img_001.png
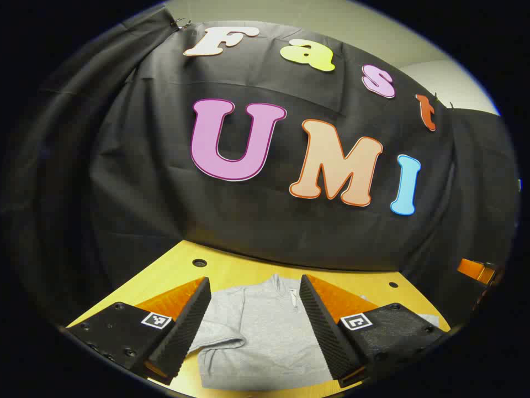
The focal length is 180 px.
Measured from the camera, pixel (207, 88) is 21 inches away.
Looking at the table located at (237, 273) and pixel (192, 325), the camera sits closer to pixel (192, 325).
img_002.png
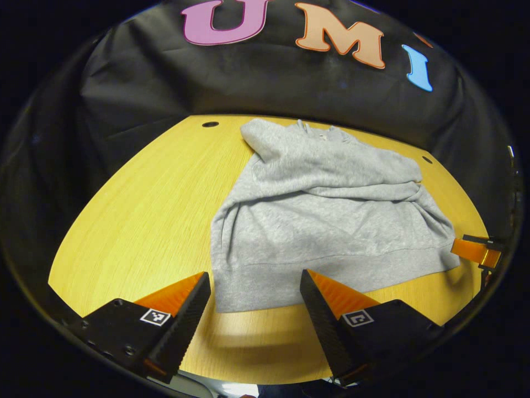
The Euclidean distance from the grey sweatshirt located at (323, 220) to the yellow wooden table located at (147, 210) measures 10 inches.
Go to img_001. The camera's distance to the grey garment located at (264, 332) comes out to 11 inches.
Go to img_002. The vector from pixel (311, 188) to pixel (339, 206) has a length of 2 inches.
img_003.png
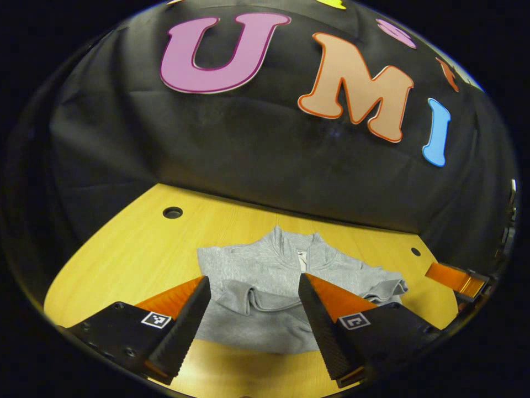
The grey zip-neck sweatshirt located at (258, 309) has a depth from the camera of 8 inches.
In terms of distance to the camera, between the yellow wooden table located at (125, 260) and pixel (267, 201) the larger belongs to pixel (267, 201).
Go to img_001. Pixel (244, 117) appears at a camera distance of 21 inches.
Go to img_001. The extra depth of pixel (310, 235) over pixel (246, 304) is 9 inches.
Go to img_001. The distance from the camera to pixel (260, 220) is 24 inches.
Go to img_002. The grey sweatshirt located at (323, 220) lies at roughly 9 inches from the camera.
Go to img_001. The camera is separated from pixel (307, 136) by 22 inches.
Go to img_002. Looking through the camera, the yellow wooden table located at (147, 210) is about 9 inches away.
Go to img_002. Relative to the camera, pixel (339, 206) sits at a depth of 9 inches.
